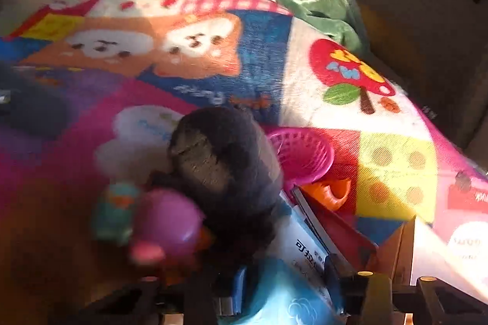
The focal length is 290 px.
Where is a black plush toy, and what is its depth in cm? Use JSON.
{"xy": [224, 160], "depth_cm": 16.1}
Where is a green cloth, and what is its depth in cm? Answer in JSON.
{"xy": [333, 13], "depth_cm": 75.7}
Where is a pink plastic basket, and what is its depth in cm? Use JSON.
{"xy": [306, 155], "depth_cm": 28.0}
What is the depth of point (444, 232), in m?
0.31
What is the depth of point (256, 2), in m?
0.39
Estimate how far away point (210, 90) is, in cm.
35.4
